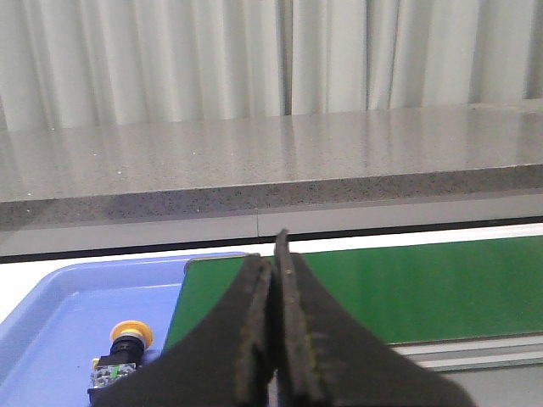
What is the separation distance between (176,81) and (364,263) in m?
0.91

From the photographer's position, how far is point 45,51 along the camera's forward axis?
1.10 m

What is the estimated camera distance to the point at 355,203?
61.6 cm

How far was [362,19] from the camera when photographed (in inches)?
43.59

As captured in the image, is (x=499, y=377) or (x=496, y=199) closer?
(x=499, y=377)

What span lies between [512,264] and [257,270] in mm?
370

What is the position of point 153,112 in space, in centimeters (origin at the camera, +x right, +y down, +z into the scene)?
(-34.1, -20.7, 119.6)

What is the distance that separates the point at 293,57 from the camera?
1138mm

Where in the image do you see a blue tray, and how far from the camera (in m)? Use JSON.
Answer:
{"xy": [51, 314], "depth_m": 0.472}

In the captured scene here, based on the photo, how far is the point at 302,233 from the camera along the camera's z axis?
0.63 m

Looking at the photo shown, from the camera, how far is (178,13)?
1.08 meters

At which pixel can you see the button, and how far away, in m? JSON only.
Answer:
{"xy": [125, 352], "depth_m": 0.369}

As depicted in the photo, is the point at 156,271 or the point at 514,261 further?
the point at 156,271

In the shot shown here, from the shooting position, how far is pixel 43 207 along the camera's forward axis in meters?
0.59

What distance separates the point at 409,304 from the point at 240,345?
0.30 meters

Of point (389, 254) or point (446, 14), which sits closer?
point (389, 254)

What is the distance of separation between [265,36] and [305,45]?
0.11 metres

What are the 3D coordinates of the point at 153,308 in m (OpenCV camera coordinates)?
(-0.135, 0.141, 0.477)

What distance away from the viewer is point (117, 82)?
1.16 metres
